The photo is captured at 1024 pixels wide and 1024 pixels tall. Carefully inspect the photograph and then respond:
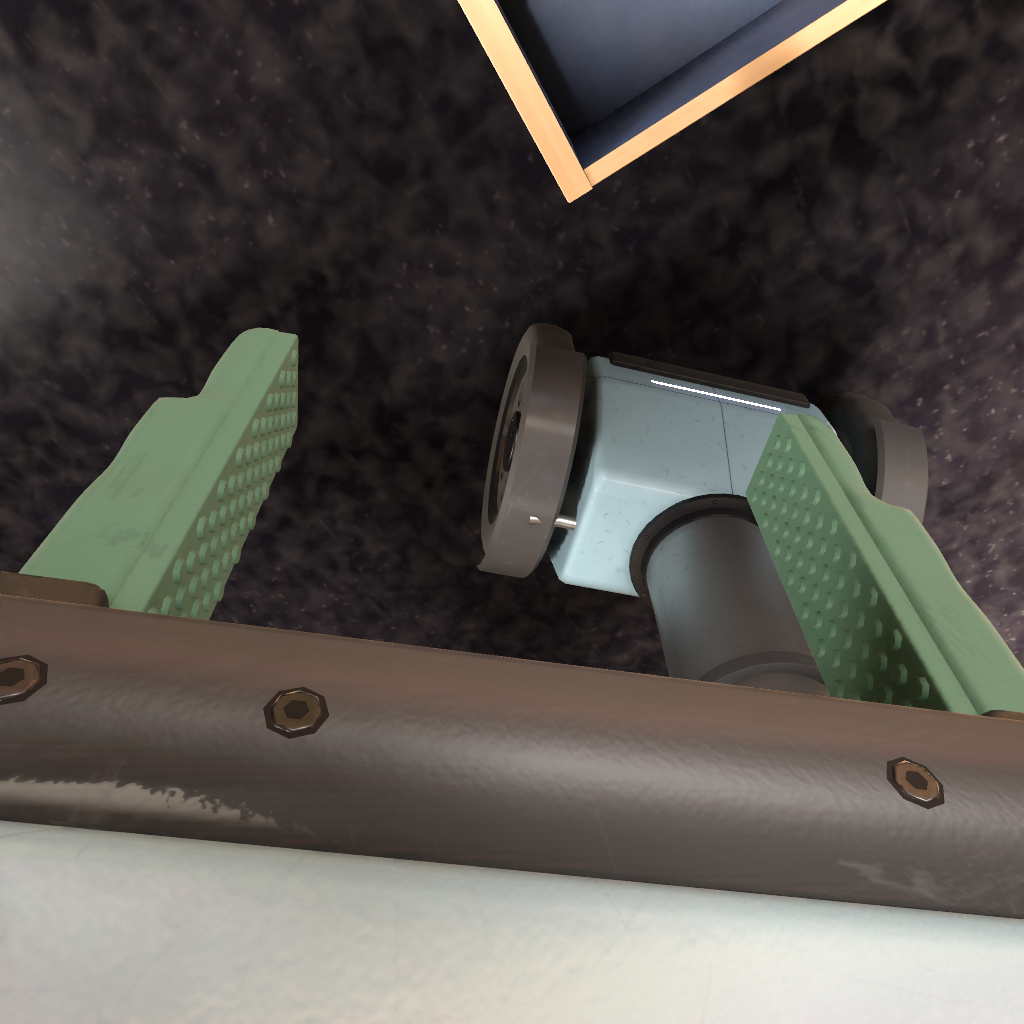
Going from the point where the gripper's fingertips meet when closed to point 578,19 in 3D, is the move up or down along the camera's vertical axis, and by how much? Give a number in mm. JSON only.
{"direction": "up", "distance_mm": 294}

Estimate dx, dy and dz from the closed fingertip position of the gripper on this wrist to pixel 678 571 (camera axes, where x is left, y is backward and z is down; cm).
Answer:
(-18.2, -71.9, 8.5)

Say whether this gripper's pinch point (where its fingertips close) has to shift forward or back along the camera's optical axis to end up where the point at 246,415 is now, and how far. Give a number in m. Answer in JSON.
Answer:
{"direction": "back", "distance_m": 0.036}

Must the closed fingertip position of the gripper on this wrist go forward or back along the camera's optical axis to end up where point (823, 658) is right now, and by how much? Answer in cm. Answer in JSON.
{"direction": "back", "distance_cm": 3.1}

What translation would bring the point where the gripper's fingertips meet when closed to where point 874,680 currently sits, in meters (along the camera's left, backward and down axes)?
(-0.045, 0.045, 0.041)

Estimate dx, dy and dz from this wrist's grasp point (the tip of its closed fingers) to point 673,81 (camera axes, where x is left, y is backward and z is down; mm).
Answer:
(-97, -337, -253)

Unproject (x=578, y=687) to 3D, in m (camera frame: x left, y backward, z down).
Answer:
(-0.006, -0.066, 0.015)

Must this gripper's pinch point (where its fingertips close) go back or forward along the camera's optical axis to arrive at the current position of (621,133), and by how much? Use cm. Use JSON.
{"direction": "forward", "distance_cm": 31.1}

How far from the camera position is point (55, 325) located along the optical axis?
1175 millimetres

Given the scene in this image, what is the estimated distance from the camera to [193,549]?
97 millimetres

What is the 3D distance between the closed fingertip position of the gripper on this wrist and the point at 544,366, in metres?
0.800

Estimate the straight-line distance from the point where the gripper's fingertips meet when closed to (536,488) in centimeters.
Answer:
78.0

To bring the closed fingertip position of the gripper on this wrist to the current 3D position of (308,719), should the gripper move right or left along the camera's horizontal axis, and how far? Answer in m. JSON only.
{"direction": "left", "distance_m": 0.020}

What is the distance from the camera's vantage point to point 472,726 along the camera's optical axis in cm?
6.1

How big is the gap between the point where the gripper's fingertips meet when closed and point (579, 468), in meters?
0.854

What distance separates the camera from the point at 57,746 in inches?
2.11

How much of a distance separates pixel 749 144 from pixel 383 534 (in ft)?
2.782

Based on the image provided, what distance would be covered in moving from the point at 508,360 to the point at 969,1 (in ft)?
2.415

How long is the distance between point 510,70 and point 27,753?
44.7 centimetres

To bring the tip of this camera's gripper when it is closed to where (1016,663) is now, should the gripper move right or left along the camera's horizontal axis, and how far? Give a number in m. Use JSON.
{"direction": "right", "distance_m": 0.060}
